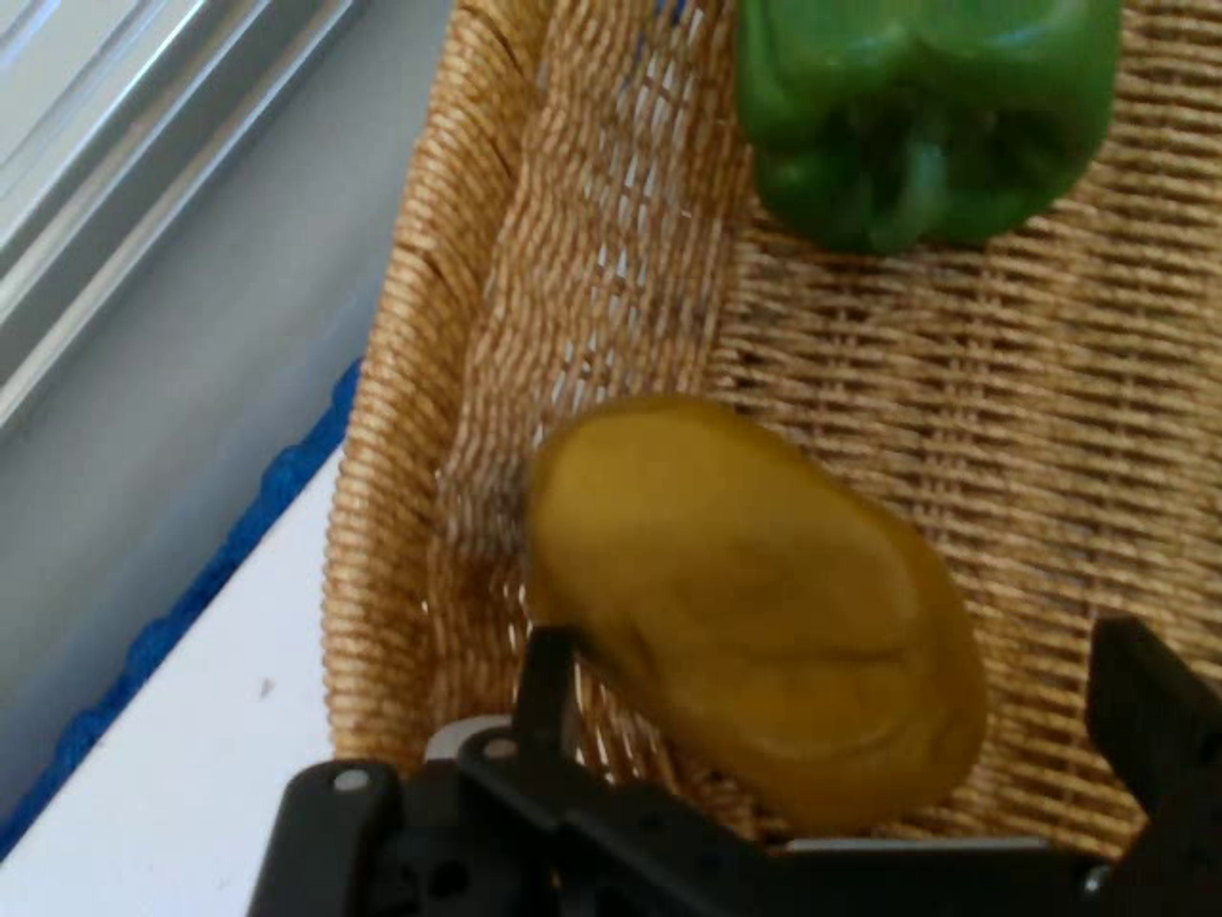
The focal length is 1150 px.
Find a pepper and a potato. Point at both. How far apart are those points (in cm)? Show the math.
Pepper: pixel (927, 106), depth ≈ 19.5 cm
Potato: pixel (755, 602), depth ≈ 18.5 cm
Gap in the image plane ≈ 8.8 cm
Depth gap = 19.5 - 18.5 = 1.0 cm
Straight-line distance = √(gap in the image plane² + depth gap²) = √(8.8² + 1.0²) = 8.9 cm
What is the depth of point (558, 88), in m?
0.221
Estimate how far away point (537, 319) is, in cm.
22.3
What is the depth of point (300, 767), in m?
0.275
